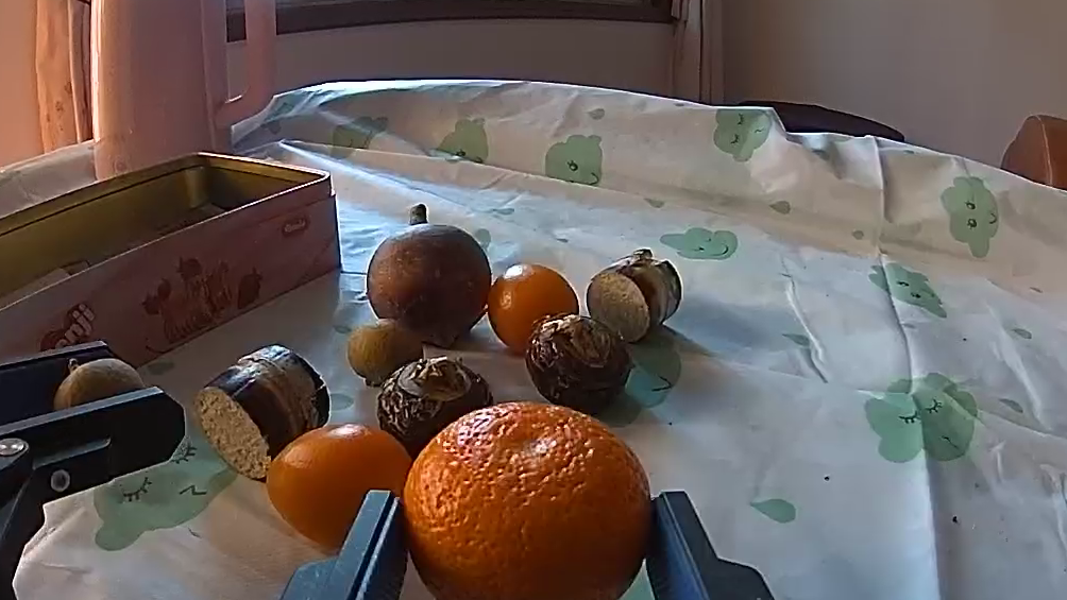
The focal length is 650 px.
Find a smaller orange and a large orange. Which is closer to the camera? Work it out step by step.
Smaller orange: at (322, 476), depth: about 15.4 cm
Large orange: at (523, 499), depth: about 10.1 cm
Comparison: 10.1 < 15.4
Closer to the camera: large orange
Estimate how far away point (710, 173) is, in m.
0.425
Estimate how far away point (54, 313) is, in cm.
20.2
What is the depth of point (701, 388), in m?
0.237
